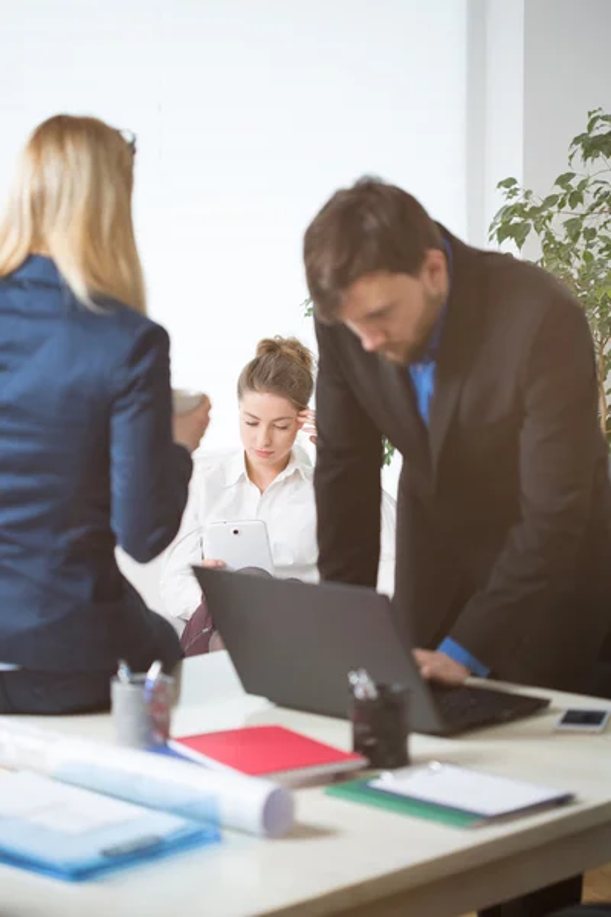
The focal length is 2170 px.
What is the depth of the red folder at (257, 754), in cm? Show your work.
Edges: (177, 751), (352, 752)
Real size ≈ 23.5 cm
Apparent size = √((352 - 177)² + (752 - 751)²) = 175 px
Distance = focal length · real size / apparent size = 2170 · 23.5 / 175 = 291.4 cm
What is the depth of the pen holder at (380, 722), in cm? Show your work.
Edges: (380, 684), (382, 769)
Real size ≈ 11.5 cm
Apparent size = √((382 - 380)² + (769 - 684)²) = 85 px
Distance = focal length · real size / apparent size = 2170 · 11.5 / 85 = 293.6 cm
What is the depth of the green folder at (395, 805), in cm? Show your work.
Edges: (331, 785), (481, 825)
Real size ≈ 19.7 cm
Apparent size = √((481 - 331)² + (825 - 785)²) = 155 px
Distance = focal length · real size / apparent size = 2170 · 19.7 / 155 = 275.8 cm
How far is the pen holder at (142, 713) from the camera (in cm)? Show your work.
Edges: (158, 668), (158, 748)
Real size ≈ 11.1 cm
Apparent size = 748 - 668 = 80 px
Distance = focal length · real size / apparent size = 2170 · 11.1 / 80 = 301.1 cm
